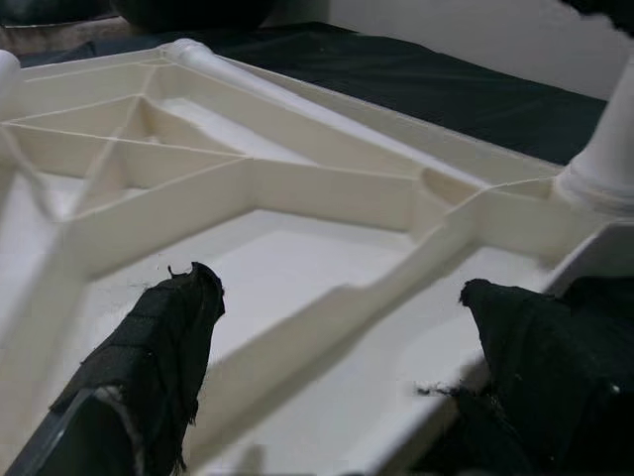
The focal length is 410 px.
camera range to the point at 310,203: 24cm
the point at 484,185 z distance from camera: 22cm
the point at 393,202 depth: 22cm
